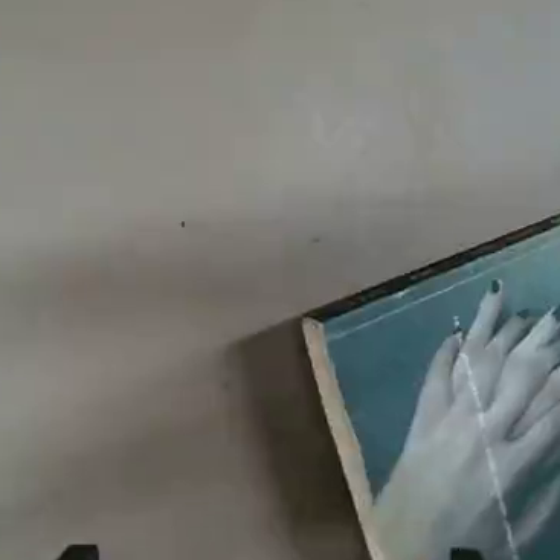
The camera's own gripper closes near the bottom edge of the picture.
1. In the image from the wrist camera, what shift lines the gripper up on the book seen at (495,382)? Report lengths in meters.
0.09 to the right, 0.03 up
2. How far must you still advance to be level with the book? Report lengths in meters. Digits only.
0.11
